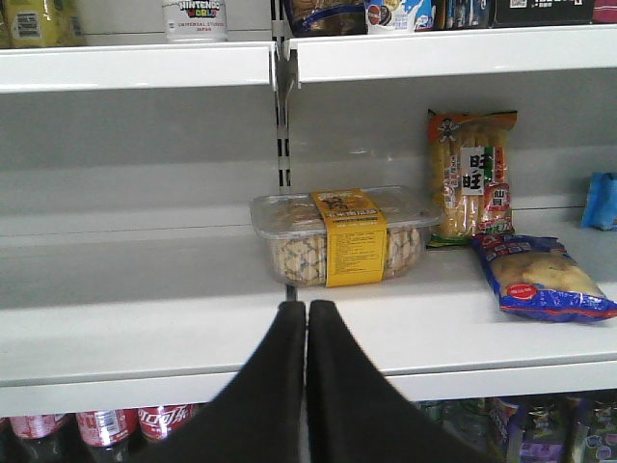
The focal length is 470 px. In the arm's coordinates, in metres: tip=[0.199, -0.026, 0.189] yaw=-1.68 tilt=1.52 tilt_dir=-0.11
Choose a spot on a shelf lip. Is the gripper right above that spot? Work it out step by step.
Shelf lip: at (436, 53)
Spot straight below the gripper: below the image
Offset right in the image ≈ 0.096 m
Offset up in the image ≈ 0.264 m
Image right, in the arm's axes = (cos(yaw), sin(yaw)) = (cos(-1.68), sin(-1.68)) = (-0.109, -0.994)
Image up, in the arm's axes = (-sin(yaw), cos(yaw)) = (0.994, -0.109)
Move = offset right × image right + offset up × image up = 0.096 × (-0.109, -0.994) + 0.264 × (0.994, -0.109) = (0.252, -0.124) m
Target = tip + move = (0.199, -0.026) + (0.252, -0.124) = (0.451, -0.150) m
Distance to move = √(0.252² + (-0.124)²) = 0.281 m
Lined up (within 0.02 m)? 0.281 ≥ 0.02, so no
